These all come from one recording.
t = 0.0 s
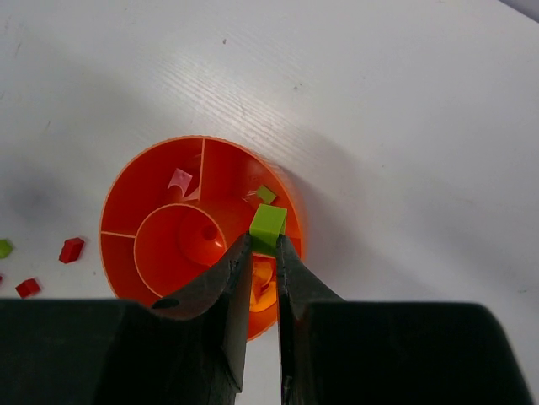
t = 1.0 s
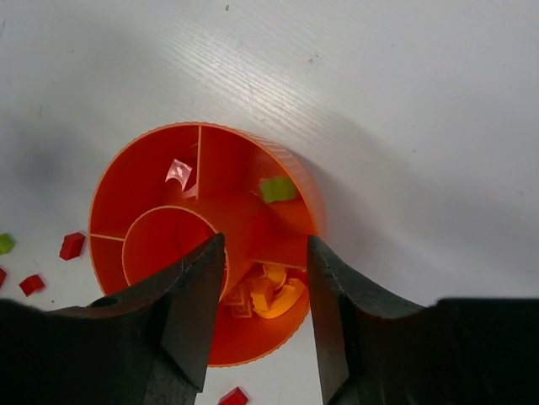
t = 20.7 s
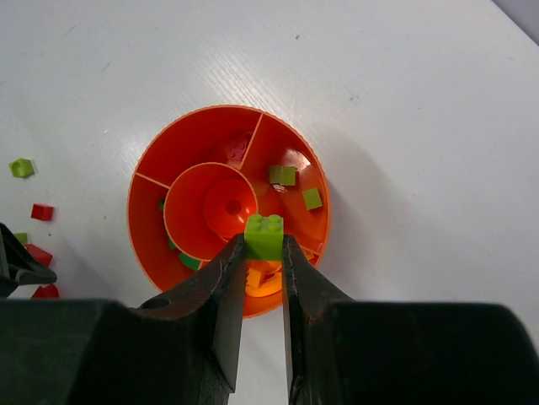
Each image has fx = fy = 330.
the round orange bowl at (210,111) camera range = 234 mm
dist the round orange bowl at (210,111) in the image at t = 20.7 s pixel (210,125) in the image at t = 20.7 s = 23 mm
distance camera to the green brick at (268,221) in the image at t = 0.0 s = 146 mm
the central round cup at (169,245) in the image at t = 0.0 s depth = 240 mm
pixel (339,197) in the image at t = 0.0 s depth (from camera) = 301 mm
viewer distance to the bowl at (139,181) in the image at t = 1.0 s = 225 mm
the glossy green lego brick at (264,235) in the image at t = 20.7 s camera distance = 141 mm
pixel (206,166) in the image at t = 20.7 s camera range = 210 mm
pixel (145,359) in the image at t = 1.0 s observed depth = 63 mm
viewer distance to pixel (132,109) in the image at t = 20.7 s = 348 mm
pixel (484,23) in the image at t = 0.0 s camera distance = 271 mm
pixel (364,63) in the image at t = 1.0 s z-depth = 248 mm
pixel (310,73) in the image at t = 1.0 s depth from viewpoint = 257 mm
